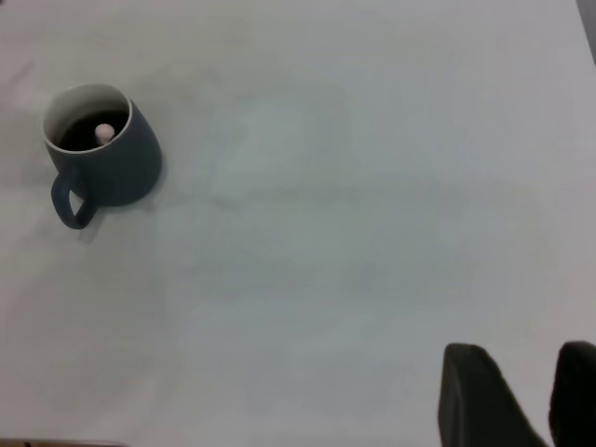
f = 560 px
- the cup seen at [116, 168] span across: 9cm.
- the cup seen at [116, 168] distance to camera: 51cm.
